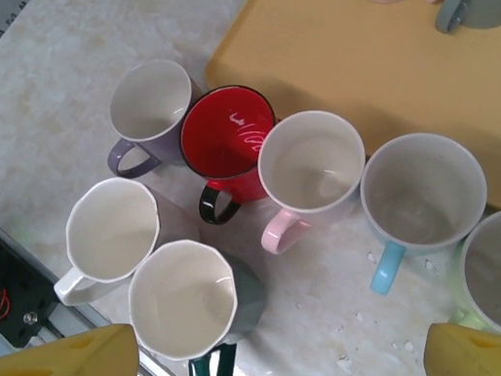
**Question:** With x increasing rightward in the image, would sorting the list [the blue handle @ (388, 268), the pink handle @ (281, 232)] by descending x leave it unchanged?
**Answer:** yes

**Question:** If the gripper were lined up over the blue handle @ (388, 268) but meant to reach the pink handle @ (281, 232), which way should it shift in the image, right or left?
**Answer:** left

